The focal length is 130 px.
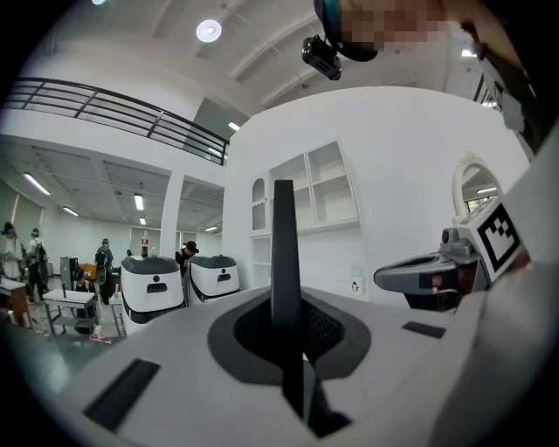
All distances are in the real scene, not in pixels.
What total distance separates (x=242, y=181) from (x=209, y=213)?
2.843 metres

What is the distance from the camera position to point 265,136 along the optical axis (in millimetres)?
1756

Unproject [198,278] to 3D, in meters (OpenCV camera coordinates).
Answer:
(-0.884, 0.588, 1.204)

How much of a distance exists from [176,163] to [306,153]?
2.026m

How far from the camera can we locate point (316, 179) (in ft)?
3.381

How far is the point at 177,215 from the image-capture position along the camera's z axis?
1.662 metres

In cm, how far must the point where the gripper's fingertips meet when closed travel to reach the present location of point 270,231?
100.6

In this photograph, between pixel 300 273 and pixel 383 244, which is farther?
pixel 300 273

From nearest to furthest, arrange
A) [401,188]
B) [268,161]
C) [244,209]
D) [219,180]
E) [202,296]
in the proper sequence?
1. [401,188]
2. [202,296]
3. [268,161]
4. [244,209]
5. [219,180]

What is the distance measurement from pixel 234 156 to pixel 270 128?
930mm

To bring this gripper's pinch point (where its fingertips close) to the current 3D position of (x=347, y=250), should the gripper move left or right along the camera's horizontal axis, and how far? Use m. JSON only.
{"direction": "right", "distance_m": 0.503}

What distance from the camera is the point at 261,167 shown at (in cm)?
168.9

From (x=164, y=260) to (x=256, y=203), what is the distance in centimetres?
98.2

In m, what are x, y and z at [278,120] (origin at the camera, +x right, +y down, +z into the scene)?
(-0.057, -1.527, 1.647)

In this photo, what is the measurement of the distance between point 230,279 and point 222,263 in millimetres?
213

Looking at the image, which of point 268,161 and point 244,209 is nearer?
point 268,161

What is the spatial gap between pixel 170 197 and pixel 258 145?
5.045 feet

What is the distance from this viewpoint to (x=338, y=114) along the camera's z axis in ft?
3.520

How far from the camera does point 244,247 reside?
1707 mm

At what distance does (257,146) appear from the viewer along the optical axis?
6.036ft

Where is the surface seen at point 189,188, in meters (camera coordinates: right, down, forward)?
(-1.925, -0.737, 2.356)

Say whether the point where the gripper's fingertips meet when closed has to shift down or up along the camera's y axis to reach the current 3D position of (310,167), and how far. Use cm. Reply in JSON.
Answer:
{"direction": "up", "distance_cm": 49.7}

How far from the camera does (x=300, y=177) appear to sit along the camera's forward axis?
4.197 ft

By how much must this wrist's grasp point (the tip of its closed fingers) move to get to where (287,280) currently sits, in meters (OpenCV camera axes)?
(-0.004, -0.018, -0.032)

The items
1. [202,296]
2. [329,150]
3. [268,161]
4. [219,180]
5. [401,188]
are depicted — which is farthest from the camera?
[219,180]

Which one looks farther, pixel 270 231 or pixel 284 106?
pixel 284 106

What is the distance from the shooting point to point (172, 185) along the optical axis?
1620 mm
